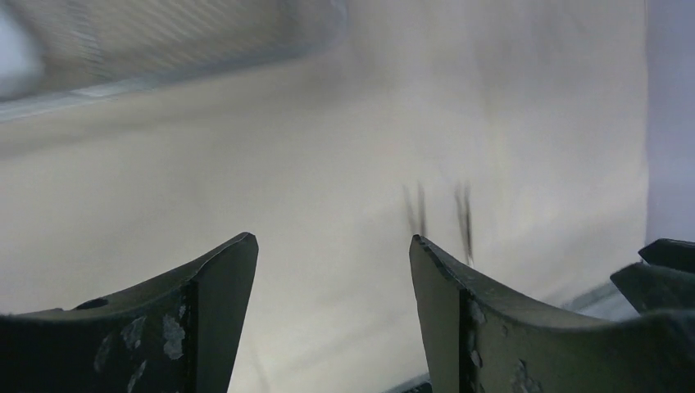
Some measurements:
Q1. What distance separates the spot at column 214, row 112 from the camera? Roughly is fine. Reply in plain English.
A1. The z-distance from the camera to the spot at column 214, row 112 is 30 cm.

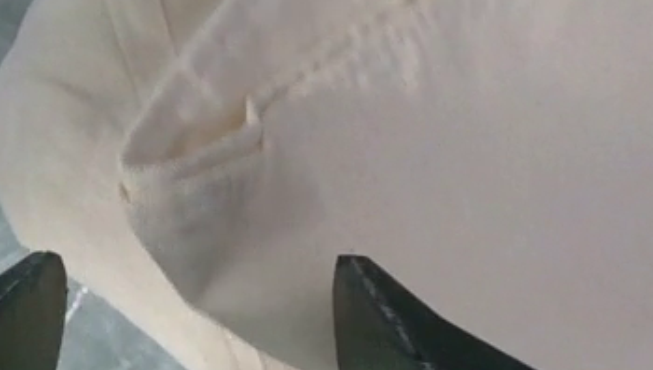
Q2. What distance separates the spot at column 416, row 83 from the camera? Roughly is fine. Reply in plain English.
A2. The z-distance from the camera to the spot at column 416, row 83 is 24 cm.

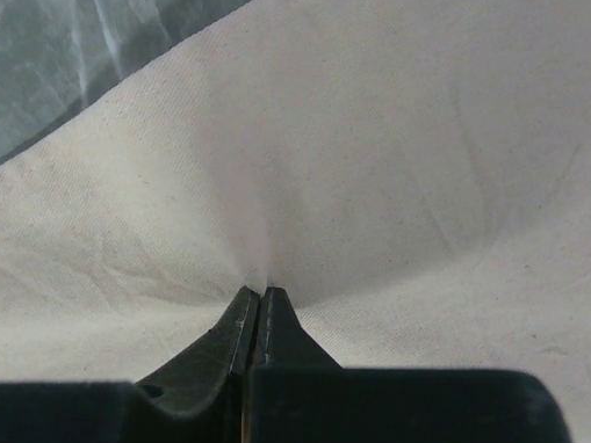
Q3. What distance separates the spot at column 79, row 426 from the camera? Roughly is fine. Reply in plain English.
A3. The z-distance from the camera to the spot at column 79, row 426 is 3 cm.

